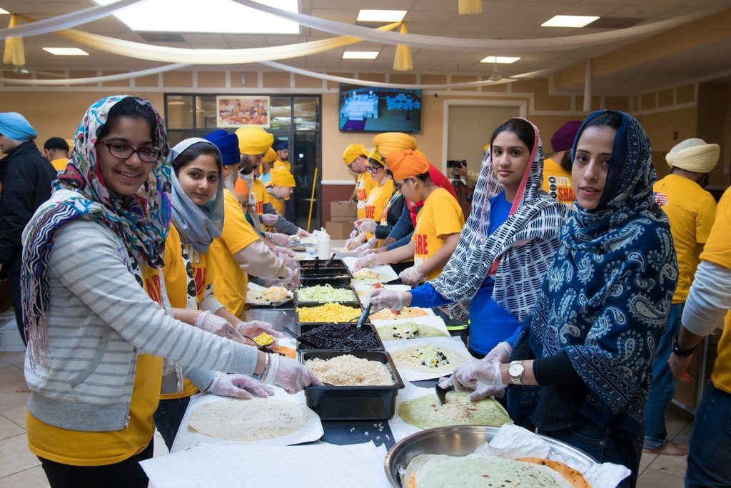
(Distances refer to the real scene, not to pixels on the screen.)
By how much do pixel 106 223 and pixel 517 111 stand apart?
9.32 meters

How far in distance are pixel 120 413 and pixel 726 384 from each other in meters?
1.59

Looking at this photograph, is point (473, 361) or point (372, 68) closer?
point (473, 361)

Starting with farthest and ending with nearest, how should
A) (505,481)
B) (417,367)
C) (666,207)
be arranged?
(666,207) > (417,367) > (505,481)

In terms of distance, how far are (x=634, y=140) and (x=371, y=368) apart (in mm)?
875

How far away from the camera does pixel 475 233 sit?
186 cm

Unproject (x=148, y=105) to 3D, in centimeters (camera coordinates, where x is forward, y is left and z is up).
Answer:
(123, 51, 32)

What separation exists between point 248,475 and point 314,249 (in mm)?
3416

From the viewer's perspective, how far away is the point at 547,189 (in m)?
3.44

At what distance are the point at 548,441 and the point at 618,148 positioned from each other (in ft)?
2.19

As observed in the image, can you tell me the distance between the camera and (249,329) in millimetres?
1680

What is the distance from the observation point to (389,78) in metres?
9.27

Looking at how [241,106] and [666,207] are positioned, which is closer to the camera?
[666,207]

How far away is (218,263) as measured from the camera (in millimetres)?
2225

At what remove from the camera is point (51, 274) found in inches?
42.1

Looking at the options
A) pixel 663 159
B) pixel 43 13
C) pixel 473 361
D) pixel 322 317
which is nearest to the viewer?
pixel 473 361

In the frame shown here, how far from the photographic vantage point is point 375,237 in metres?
4.20

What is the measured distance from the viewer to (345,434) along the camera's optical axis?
130 cm

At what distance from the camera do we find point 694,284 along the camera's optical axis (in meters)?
1.55

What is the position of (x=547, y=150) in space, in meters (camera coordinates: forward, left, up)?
(9.83, -3.39, 1.74)

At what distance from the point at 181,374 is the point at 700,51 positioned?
6957 millimetres

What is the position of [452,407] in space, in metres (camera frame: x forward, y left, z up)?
(1.42, -0.23, -0.44)

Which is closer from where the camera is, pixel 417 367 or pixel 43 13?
pixel 417 367
